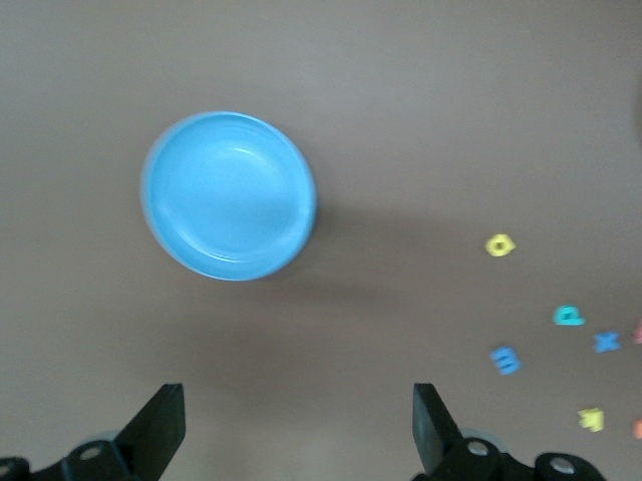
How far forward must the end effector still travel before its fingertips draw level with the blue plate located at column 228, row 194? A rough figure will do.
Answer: 0.31 metres.
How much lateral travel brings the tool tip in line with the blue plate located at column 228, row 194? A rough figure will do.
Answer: Roughly 0.11 metres to the left.
